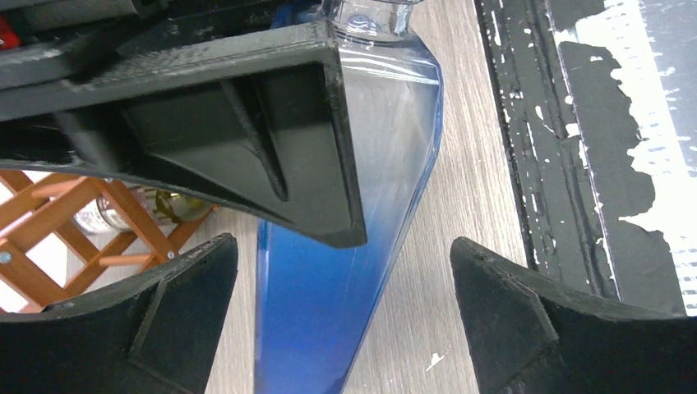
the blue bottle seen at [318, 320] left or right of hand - left
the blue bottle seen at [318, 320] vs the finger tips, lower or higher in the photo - lower
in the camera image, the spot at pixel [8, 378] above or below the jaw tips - below
